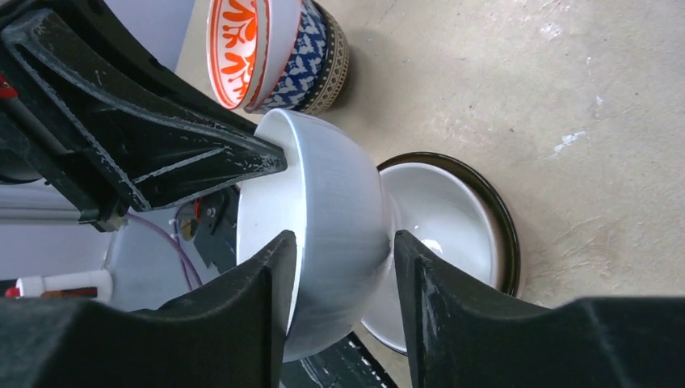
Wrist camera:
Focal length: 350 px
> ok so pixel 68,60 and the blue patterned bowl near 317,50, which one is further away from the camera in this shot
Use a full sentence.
Between pixel 68,60 and the blue patterned bowl near 317,50, the more distant from the lens is the blue patterned bowl near 317,50.
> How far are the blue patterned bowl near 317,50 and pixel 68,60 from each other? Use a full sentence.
The actual distance between the blue patterned bowl near 317,50 and pixel 68,60 is close to 18.5 cm.
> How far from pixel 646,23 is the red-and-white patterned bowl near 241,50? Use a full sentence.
The actual distance between the red-and-white patterned bowl near 241,50 and pixel 646,23 is close to 31.2 cm.
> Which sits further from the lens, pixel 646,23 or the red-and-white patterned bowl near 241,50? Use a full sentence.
From the camera's viewpoint, the farther of the red-and-white patterned bowl near 241,50 and pixel 646,23 is the red-and-white patterned bowl near 241,50.
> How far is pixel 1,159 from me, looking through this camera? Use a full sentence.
Pixel 1,159 has a depth from the camera of 15.8 cm.
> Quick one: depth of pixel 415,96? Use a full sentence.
Along the camera's viewing axis, pixel 415,96 is 30.3 cm out.
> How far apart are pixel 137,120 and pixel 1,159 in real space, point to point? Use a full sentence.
As the crow flies, pixel 137,120 to pixel 1,159 is 6.2 cm.
